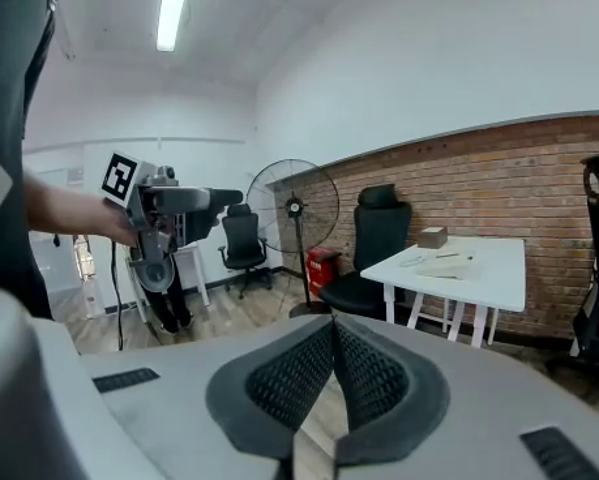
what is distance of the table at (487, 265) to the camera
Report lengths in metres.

It's about 0.59m away.

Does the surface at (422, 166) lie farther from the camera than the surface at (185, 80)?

No

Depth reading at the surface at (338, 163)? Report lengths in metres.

It's about 1.91m away.

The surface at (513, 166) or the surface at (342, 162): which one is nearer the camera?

The surface at (513, 166) is in front.

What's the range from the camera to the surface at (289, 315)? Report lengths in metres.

I'd say 2.00m.

